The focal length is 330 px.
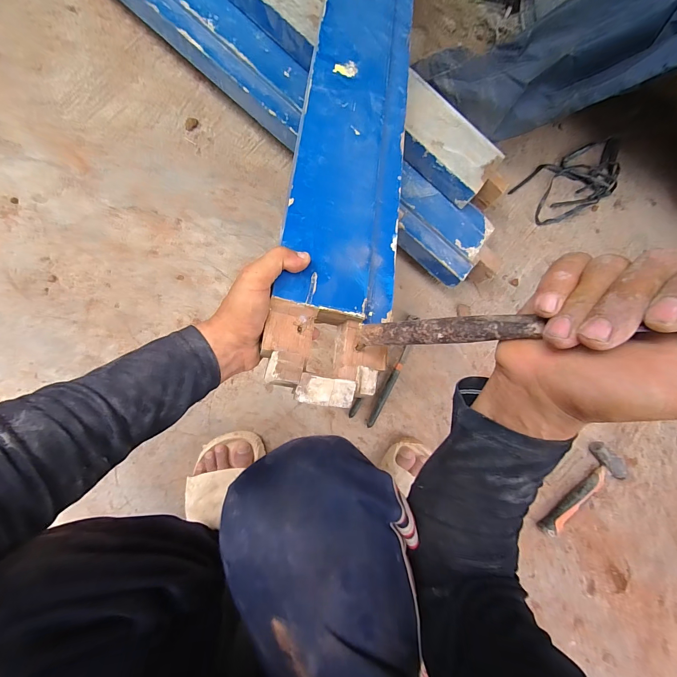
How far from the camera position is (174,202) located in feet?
1.981

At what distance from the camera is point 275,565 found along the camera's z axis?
21.6 centimetres

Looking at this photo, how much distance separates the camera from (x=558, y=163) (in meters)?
0.668

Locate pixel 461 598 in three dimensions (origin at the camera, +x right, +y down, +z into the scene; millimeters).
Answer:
(96, 203, 257)

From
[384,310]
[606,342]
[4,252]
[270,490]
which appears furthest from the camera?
[4,252]

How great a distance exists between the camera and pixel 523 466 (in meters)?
0.233

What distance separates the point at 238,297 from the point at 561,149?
2.438 feet

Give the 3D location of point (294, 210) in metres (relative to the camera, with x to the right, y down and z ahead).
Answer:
(-0.047, -0.138, 0.353)

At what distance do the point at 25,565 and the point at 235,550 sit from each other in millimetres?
132

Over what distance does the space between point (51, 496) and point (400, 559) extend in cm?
26.0

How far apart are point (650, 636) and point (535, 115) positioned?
3.469 feet

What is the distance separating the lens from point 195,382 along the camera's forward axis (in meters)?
0.292

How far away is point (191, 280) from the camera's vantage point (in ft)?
1.979

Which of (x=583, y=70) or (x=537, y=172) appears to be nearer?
(x=583, y=70)

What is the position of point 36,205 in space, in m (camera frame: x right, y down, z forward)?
(-0.533, -0.234, 0.580)

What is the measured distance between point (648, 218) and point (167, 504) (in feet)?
3.629

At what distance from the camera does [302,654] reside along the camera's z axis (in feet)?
0.729

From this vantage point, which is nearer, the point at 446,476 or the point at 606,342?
the point at 606,342

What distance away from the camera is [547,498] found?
0.662 m

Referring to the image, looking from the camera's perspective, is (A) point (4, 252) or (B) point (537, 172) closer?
(A) point (4, 252)

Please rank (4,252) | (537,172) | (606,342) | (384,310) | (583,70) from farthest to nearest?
(537,172) → (4,252) → (583,70) → (384,310) → (606,342)

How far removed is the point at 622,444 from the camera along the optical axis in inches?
26.75

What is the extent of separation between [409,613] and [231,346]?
27.0 centimetres
